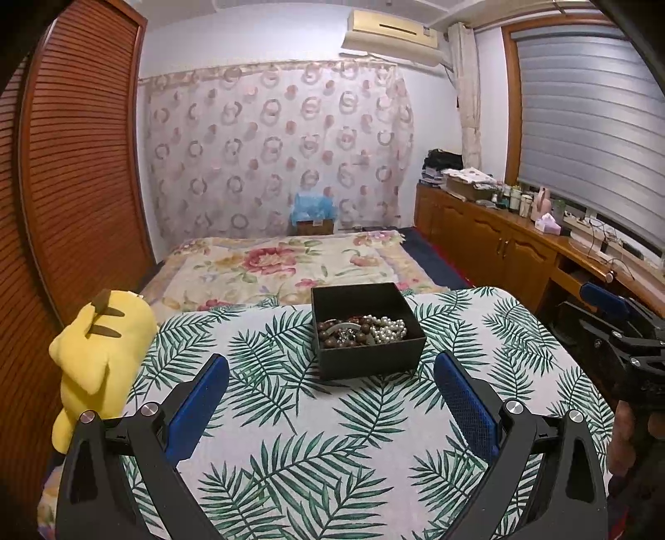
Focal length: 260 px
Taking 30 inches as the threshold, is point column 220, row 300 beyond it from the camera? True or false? True
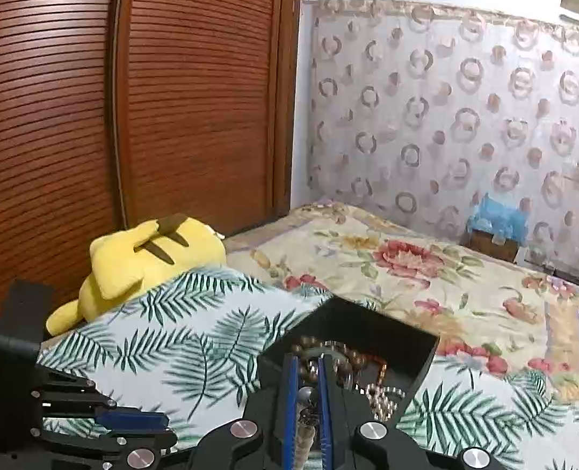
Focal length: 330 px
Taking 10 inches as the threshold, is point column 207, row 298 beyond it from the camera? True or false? True
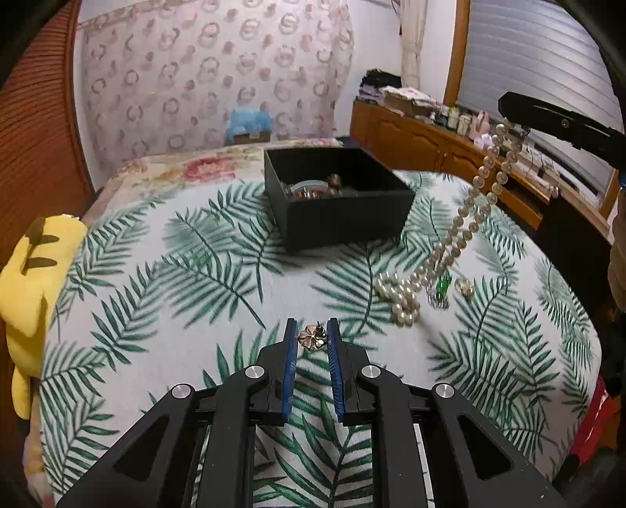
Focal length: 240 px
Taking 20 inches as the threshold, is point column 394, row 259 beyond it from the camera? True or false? False
